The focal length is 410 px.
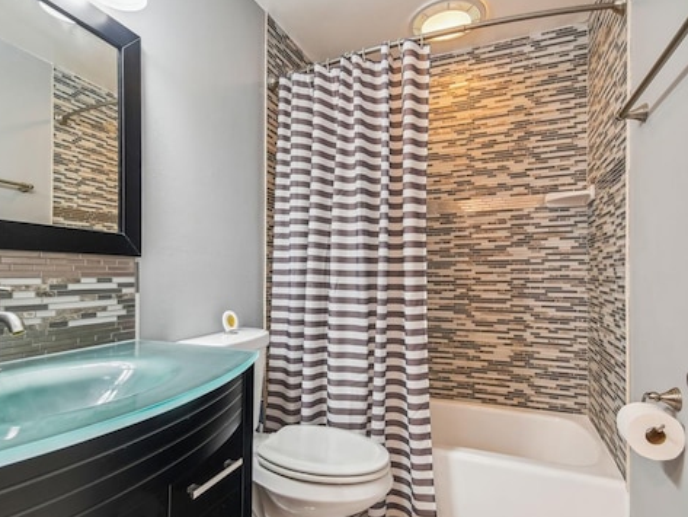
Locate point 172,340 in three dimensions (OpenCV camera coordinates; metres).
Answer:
(-0.63, 0.30, 1.48)

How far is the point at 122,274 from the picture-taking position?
4.25 feet

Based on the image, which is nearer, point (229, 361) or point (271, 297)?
point (229, 361)

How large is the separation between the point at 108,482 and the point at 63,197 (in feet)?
2.73

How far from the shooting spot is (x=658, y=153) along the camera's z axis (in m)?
1.26

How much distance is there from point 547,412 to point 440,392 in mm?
566

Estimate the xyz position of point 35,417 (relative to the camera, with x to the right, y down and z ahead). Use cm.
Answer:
(-52, 27, 67)

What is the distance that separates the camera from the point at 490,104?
240 cm

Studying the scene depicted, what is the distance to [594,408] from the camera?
2.08 meters

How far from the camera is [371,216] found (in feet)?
5.96

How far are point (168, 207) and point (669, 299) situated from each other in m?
1.60

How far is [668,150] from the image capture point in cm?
119

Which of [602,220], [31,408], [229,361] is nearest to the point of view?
[31,408]

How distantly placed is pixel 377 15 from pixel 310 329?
161 cm

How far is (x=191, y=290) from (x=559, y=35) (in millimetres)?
2294

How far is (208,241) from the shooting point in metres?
1.68

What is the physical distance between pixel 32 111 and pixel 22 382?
70 cm

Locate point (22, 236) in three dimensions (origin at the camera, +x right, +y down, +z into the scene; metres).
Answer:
(-0.82, -0.06, 1.01)

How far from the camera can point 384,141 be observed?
1807 mm

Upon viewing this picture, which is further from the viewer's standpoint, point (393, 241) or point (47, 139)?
point (393, 241)

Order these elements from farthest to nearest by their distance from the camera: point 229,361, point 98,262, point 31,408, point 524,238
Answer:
point 524,238 → point 98,262 → point 229,361 → point 31,408

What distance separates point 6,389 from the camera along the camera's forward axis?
818 millimetres

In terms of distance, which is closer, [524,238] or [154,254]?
[154,254]
